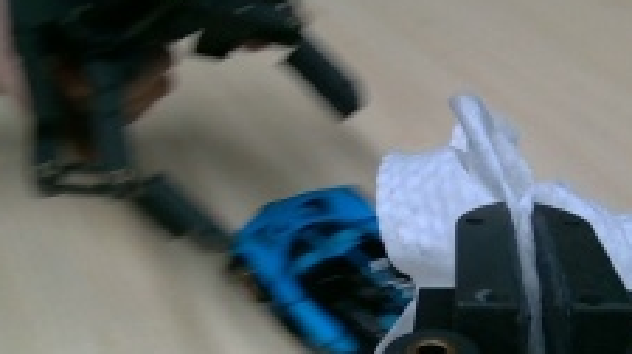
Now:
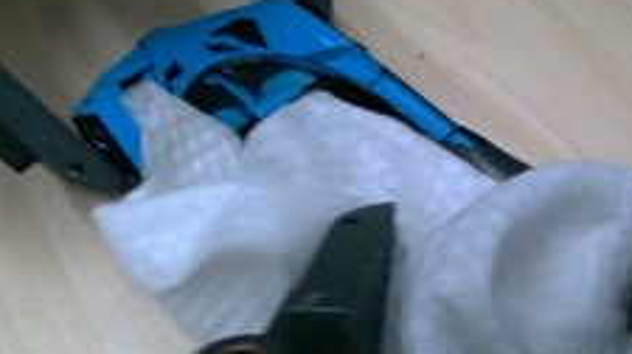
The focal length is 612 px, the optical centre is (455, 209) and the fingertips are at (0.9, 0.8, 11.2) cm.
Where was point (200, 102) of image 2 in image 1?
[297, 249]
